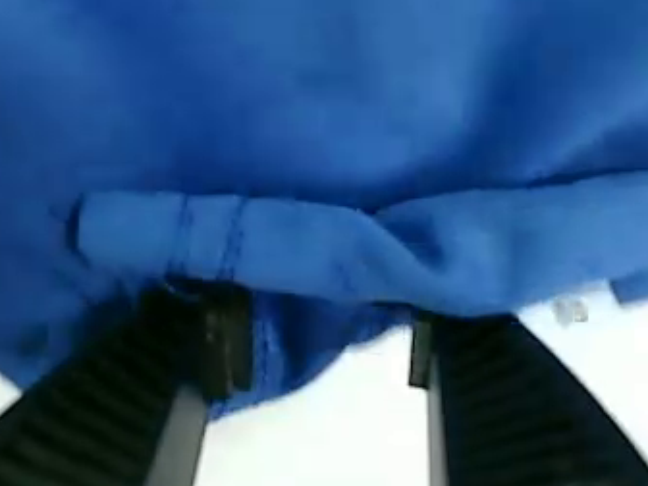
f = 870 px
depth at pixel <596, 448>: 95 mm
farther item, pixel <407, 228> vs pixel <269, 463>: pixel <269, 463>
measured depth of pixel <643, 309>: 156 mm
